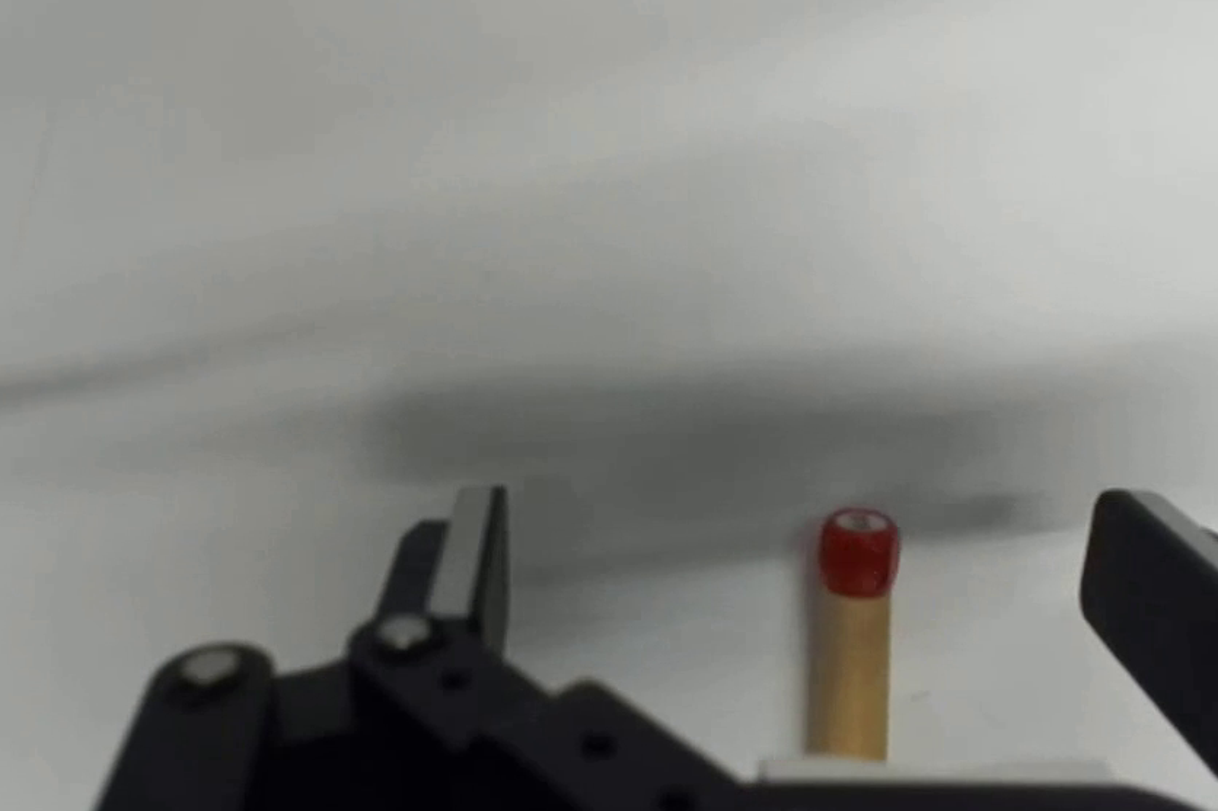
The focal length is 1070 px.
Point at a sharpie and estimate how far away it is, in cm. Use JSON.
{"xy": [853, 660], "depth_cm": 18.8}
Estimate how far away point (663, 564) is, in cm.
19.0
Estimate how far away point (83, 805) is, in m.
0.209
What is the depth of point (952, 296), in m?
0.174
